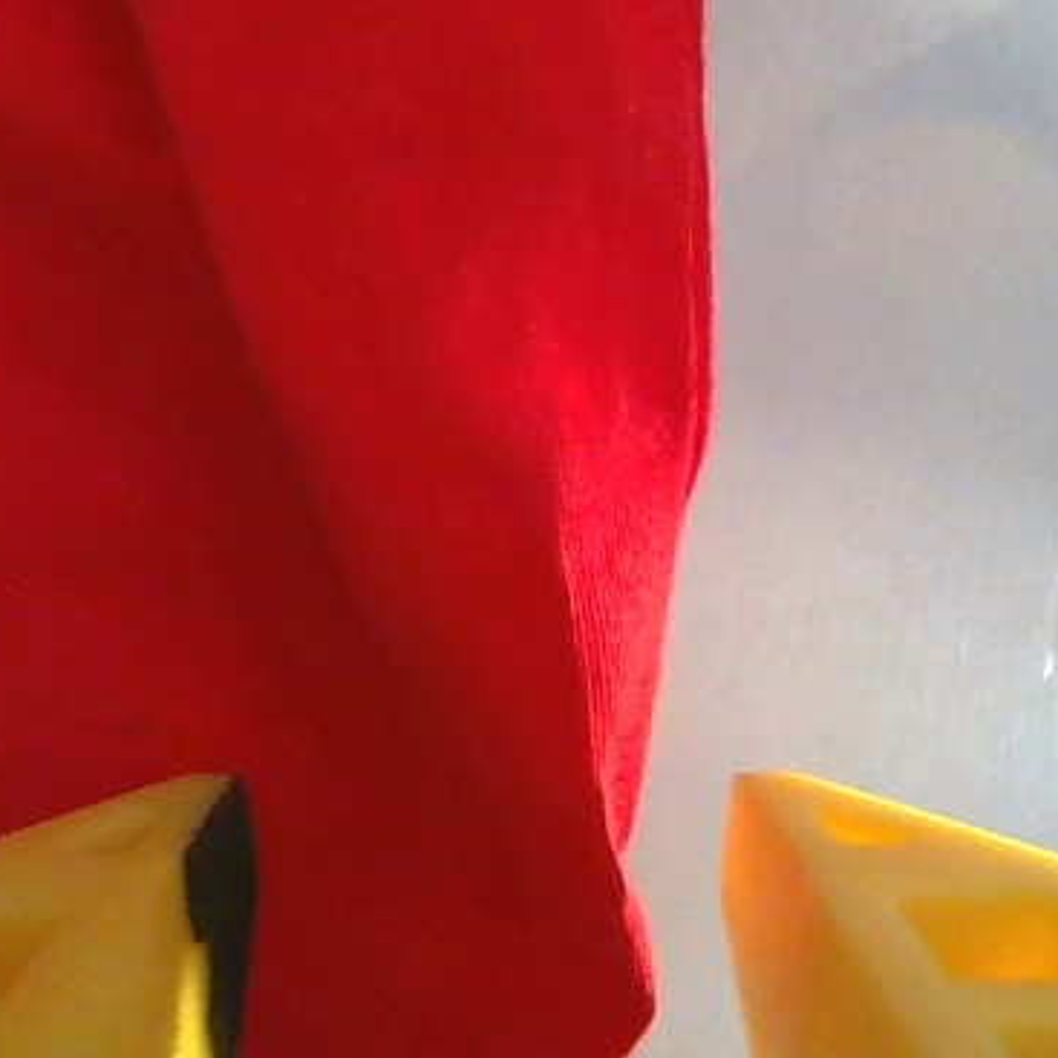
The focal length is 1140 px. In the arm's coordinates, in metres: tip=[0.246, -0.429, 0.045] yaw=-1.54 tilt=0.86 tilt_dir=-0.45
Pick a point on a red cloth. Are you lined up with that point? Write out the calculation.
Red cloth: pixel (131, 260)
Going straight down, the gripper lands at: (386, 819)
Gap right in the image ≈ -0.028 m
Gap up in the image ≈ 0.054 m
Image right, in the arm's axes = (cos(yaw), sin(yaw)) = (cos(-1.54), sin(-1.54)) = (0.031, -1.000)
Image up, in the arm's axes = (-sin(yaw), cos(yaw)) = (1.000, 0.031)
Move = gap right × image right + gap up × image up = -0.028 × (0.031, -1.000) + 0.054 × (1.000, 0.031) = (0.053, 0.030) m
Goal = tip + move = (0.246, -0.429) + (0.053, 0.030) = (0.299, -0.399) m
Length of the move = √(0.053² + 0.030²) = 0.061 m
Lined up (within 0.02 m)? 0.061 ≥ 0.02, so no
